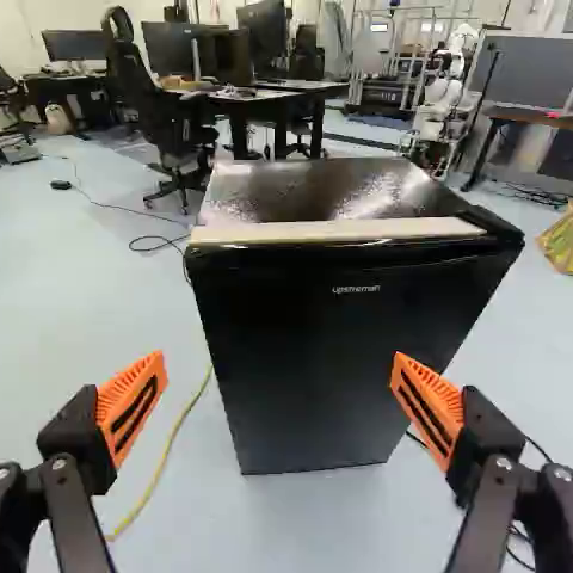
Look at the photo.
[request] Image-space vertical direction needed to move the pale strip onto the small black fridge at pixel [332, 369]: up or down?
[reply] down
[request] Is the width of the small black fridge at pixel [332, 369] shorter than 0.66 metres?
[reply] yes
